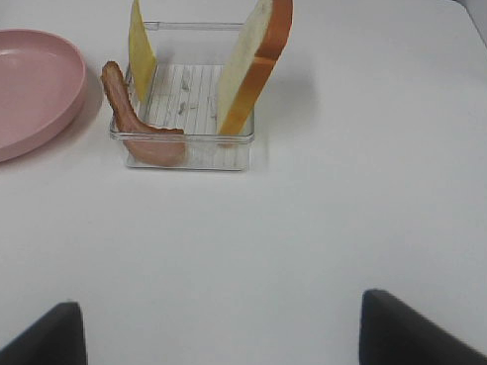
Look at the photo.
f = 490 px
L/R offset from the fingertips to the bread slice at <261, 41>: right: 4.6 cm
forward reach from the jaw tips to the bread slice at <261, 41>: 33.4 cm
